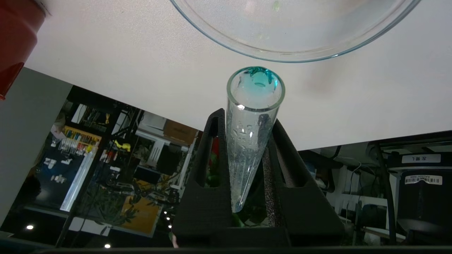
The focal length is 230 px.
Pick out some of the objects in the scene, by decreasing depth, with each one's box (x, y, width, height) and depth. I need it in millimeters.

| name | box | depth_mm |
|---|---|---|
| green plant | [83, 184, 55, 42] | 3371 |
| green plant | [133, 145, 17, 16] | 2721 |
| cardboard box | [163, 120, 34, 26] | 2508 |
| clear glass dish | [171, 0, 249, 62] | 115 |

